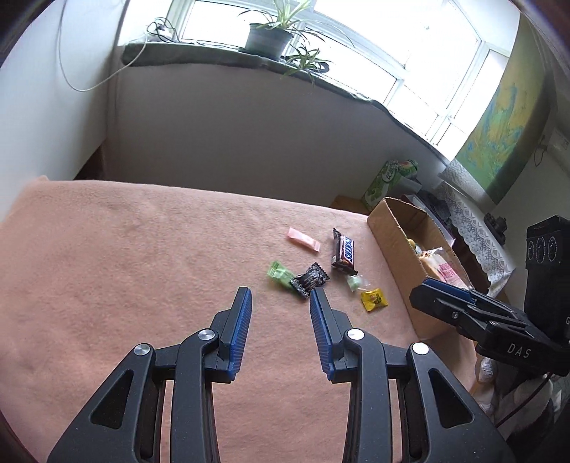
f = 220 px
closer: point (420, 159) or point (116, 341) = point (116, 341)
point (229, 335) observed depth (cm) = 7.9
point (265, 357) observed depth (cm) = 18.0
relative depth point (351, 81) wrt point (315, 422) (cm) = 106.2
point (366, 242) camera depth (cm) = 35.7
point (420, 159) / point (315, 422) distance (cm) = 114.3
